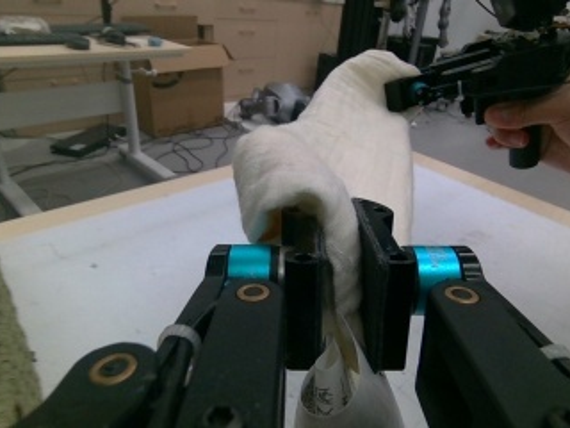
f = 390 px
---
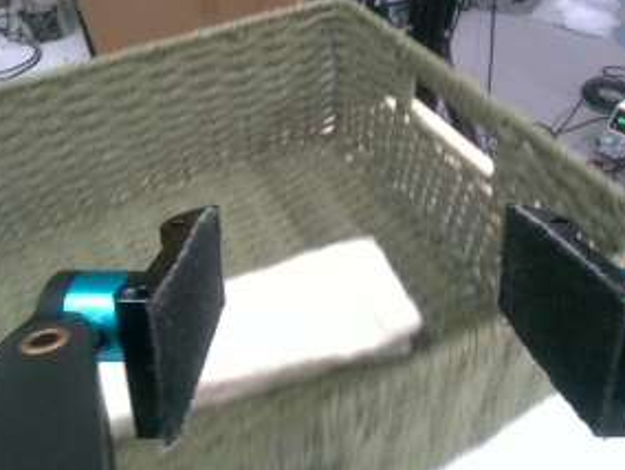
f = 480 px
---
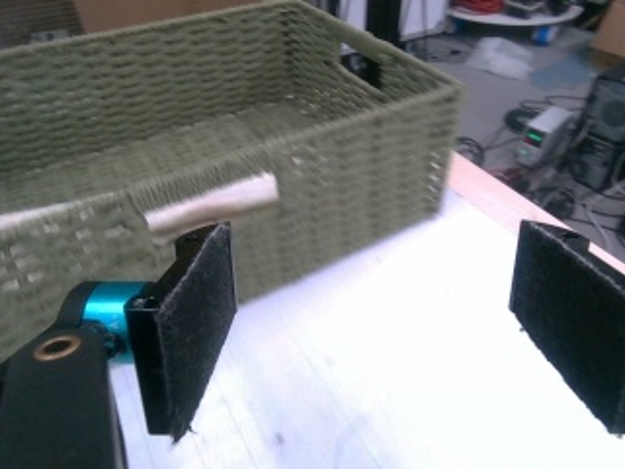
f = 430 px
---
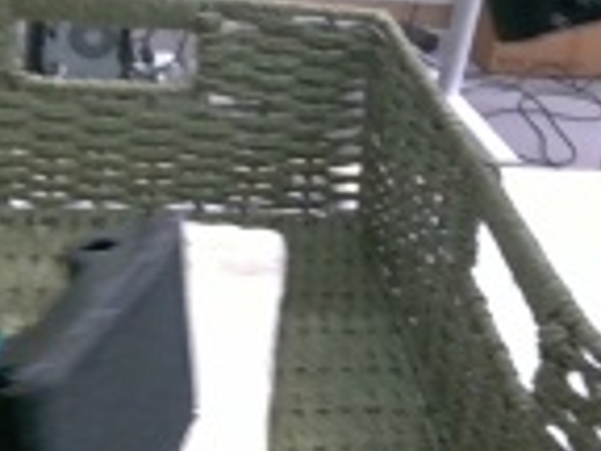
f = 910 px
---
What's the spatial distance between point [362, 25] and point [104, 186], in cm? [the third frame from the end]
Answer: 21 cm
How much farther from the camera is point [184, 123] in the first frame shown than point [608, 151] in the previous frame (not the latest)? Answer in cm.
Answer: 118 cm
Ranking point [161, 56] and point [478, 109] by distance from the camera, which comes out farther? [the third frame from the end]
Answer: point [161, 56]
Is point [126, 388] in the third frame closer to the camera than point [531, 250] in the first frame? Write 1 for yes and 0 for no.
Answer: 1
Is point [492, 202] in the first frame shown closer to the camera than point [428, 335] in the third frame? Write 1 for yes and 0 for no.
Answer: 0
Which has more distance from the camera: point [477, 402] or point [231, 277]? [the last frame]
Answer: point [231, 277]
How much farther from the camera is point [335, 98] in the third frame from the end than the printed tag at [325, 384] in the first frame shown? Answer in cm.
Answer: 30 cm
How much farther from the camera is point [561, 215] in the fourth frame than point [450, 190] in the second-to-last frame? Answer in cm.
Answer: 14 cm
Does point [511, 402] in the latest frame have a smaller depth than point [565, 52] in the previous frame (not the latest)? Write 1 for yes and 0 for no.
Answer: 1
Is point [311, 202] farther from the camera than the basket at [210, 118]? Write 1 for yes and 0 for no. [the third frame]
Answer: 0
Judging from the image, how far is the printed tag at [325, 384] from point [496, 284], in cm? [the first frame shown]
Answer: 37 cm
